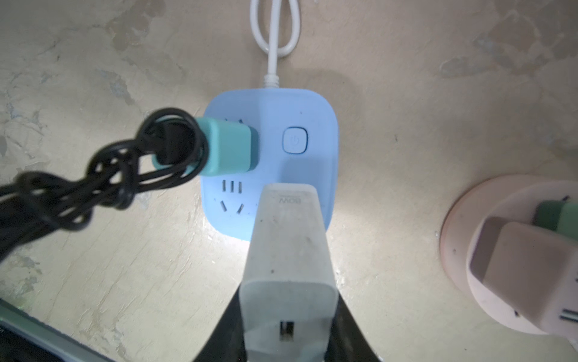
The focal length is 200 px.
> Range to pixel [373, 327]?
18.5 centimetres.
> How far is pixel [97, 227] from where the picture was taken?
20.1 centimetres.
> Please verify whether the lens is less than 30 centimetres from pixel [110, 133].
Yep.
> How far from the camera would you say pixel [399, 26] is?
15.3 centimetres.
